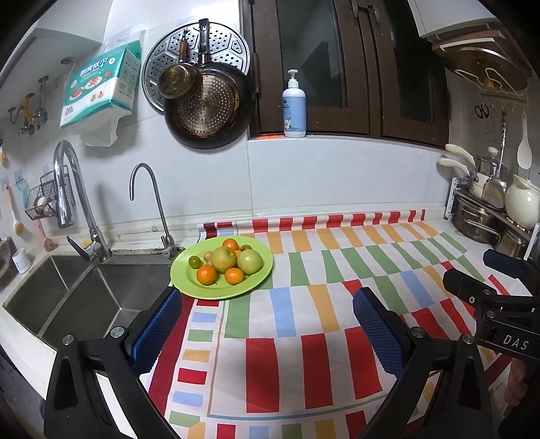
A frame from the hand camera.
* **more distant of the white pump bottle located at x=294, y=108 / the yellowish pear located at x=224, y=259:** the white pump bottle
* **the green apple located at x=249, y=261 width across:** 49 mm
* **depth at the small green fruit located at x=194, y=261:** 422 mm
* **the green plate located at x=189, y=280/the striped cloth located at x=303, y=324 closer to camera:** the striped cloth
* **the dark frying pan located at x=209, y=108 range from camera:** 401 mm
